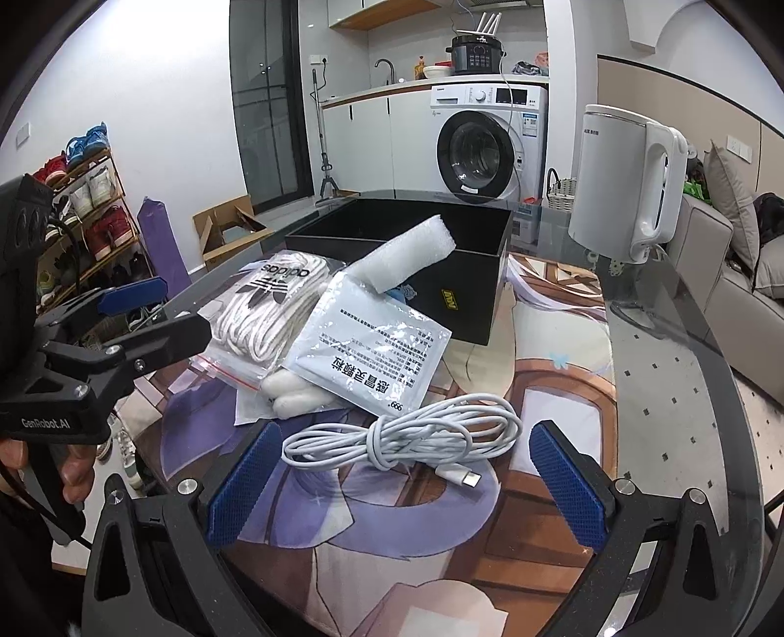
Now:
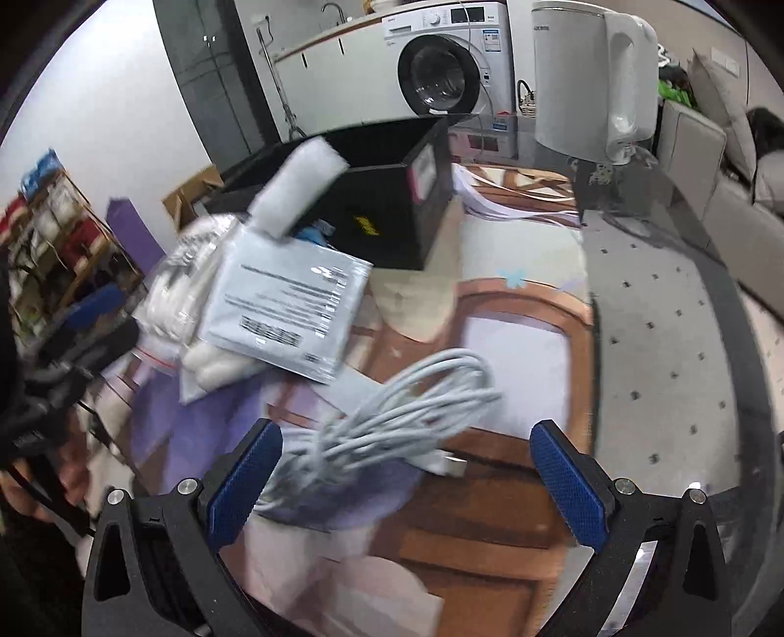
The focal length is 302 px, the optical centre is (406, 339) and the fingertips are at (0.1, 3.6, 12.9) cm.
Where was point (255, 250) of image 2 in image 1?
[354, 298]
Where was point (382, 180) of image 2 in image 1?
[474, 263]
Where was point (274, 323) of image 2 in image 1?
[365, 368]
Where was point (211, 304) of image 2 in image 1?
[303, 338]
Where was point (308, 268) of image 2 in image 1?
[402, 326]
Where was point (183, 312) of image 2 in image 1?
[269, 336]
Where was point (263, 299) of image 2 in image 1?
[357, 344]
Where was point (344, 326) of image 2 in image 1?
[426, 383]
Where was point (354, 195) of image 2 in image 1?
[442, 270]
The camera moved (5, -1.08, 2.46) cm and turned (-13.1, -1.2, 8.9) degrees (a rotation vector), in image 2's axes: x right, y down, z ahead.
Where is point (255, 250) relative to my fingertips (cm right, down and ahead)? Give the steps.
Same point in image 1: (354, 298)
Lens distortion: too large to triangulate
Estimated depth ≈ 14.9 cm
Right of the camera ≈ -8.5 cm
Down from the camera ≈ -5.1 cm
From the fingertips = (right, down, depth) − fingertips = (-8.5, -5.1, 14.9) − (0.1, 3.6, 12.9) = (-8.6, -8.7, 2.0) cm
Would closing now pinch that exact spot? no
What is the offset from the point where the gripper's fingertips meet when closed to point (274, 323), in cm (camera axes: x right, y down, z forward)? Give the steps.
Same point in image 1: (365, 368)
Lens distortion: too large to triangulate
Estimated depth ≈ 14.9 cm
Right of the camera ≈ -7.0 cm
Down from the camera ≈ -0.9 cm
From the fingertips = (right, down, depth) − fingertips = (-7.0, -0.9, 14.9) − (0.1, 3.6, 12.9) = (-7.1, -4.5, 2.0) cm
Would closing now pinch that exact spot? no
